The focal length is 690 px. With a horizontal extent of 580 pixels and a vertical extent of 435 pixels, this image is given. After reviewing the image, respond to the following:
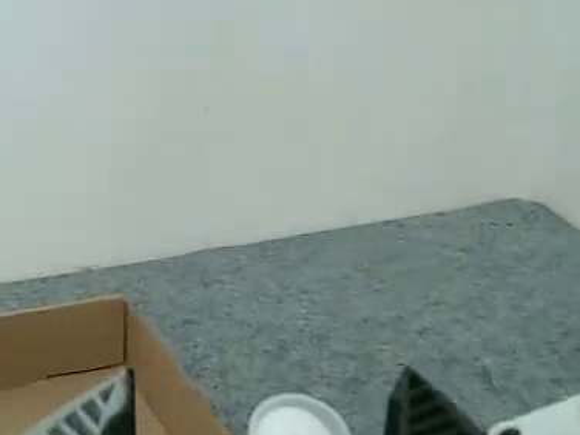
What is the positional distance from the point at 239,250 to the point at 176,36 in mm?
203

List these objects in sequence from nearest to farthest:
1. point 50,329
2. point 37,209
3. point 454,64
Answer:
1. point 50,329
2. point 37,209
3. point 454,64

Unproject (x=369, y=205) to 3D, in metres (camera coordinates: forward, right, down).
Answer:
(0.728, 0.080, -0.011)

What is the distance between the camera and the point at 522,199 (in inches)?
33.91

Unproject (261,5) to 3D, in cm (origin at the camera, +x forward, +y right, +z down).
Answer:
(56.0, -2.3, -16.5)

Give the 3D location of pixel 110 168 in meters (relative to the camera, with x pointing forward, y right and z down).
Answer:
(0.548, -0.143, -0.039)

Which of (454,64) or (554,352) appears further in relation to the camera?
(454,64)

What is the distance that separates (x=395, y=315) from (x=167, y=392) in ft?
0.782

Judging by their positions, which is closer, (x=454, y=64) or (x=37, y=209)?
(x=37, y=209)

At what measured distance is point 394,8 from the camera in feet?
2.080

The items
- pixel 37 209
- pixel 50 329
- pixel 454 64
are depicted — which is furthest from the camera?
pixel 454 64

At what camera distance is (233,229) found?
0.644 meters

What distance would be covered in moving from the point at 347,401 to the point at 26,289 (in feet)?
0.860

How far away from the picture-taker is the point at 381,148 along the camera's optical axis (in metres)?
0.702

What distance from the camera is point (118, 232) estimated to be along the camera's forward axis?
22.68 inches

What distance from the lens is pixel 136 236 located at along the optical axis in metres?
0.587

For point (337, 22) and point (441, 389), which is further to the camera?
point (337, 22)

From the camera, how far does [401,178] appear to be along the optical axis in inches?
28.97

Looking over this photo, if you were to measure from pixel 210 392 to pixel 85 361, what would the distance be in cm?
8.5

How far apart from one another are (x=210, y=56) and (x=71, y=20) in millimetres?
116

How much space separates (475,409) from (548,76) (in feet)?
1.458

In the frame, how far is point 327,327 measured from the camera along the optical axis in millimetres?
541

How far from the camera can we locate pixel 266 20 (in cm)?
56.9
